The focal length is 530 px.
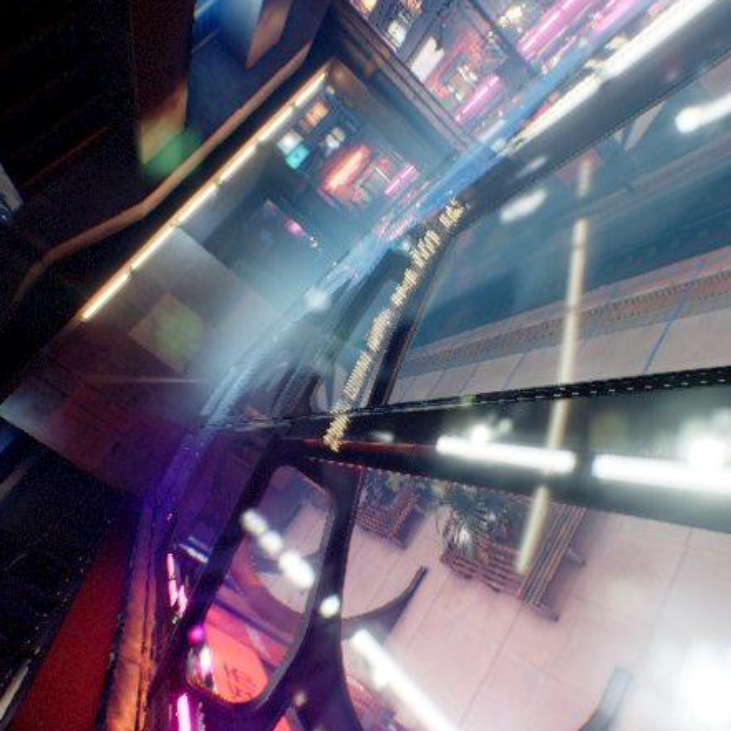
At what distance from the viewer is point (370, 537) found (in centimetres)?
1881

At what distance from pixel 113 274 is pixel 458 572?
1526 centimetres

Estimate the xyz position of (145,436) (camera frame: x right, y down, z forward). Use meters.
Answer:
(-10.85, 3.63, 27.19)

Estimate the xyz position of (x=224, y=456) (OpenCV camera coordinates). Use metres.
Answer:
(-5.13, 3.43, 19.94)

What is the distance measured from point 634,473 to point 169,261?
2943 cm

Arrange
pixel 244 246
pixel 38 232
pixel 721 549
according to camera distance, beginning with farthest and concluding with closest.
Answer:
pixel 244 246
pixel 38 232
pixel 721 549

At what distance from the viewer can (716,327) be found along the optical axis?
1171 cm

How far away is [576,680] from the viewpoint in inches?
340

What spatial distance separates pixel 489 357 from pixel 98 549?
48.7 feet

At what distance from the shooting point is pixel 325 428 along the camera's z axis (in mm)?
4860

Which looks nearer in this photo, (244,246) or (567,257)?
(567,257)

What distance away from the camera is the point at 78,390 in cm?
2647

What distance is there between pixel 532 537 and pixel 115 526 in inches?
521

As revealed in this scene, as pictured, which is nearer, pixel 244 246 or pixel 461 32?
pixel 461 32

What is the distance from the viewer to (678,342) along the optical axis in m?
12.4

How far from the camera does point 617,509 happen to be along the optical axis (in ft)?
6.41

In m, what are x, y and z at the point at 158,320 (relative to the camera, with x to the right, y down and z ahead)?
(-10.44, -2.19, 28.06)

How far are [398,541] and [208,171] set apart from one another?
1529 centimetres

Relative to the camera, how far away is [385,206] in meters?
35.3

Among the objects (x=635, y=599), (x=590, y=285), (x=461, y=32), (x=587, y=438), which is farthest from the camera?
(x=461, y=32)

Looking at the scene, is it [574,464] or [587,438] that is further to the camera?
[574,464]

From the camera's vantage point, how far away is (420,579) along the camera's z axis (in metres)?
14.5

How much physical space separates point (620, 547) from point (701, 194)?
13938 mm
